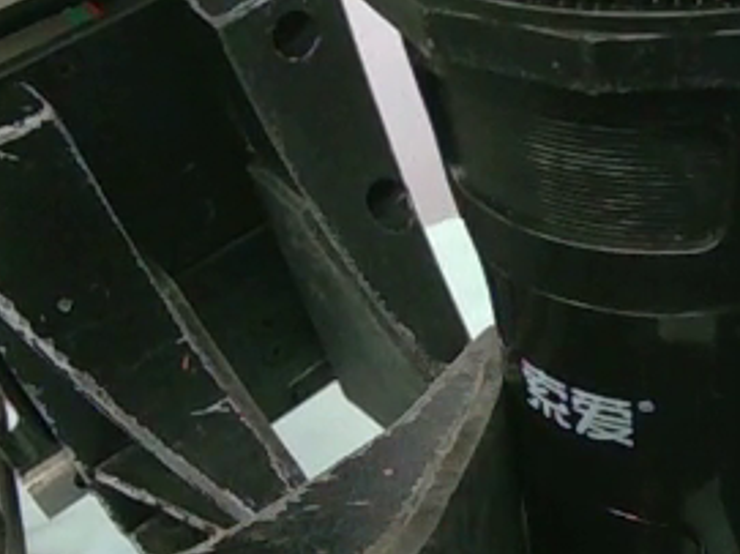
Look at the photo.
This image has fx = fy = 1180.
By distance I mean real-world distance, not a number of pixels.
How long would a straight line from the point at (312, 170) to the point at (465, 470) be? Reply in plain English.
103 mm or so.
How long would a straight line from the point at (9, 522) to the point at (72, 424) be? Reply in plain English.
442 mm or so.
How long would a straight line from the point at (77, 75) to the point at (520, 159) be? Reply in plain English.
116 mm or so.
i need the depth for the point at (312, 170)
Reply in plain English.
The camera is 196 mm from the point at (312, 170).
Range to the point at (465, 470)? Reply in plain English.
Maybe 100 mm.
